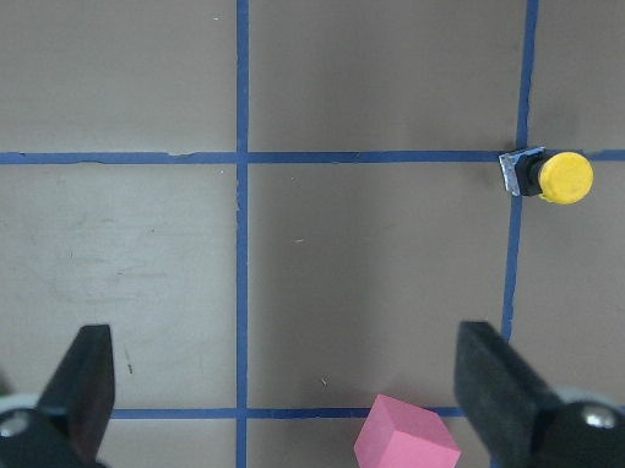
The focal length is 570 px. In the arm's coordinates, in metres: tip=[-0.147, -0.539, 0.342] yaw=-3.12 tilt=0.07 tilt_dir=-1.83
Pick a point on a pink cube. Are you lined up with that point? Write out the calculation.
Pink cube: pixel (408, 451)
Where the gripper would land: (257, 186)
Error right in the image ≈ 0.118 m
Error up in the image ≈ -0.212 m
Image right, in the arm's axes = (cos(yaw), sin(yaw)) = (cos(-3.12), sin(-3.12)) = (-1.000, -0.022)
Image up, in the arm's axes = (-sin(yaw), cos(yaw)) = (0.022, -1.000)
Move = error right · image right + error up · image up = 0.118 · (-1.000, -0.022) + (-0.212) · (0.022, -1.000) = (-0.123, 0.209) m
Goal = tip + move = (-0.147, -0.539) + (-0.123, 0.209) = (-0.270, -0.330) m
Length of the move = √((-0.123)² + 0.209²) = 0.243 m
Lined up (within 0.02 m)? 0.243 ≥ 0.02, so no
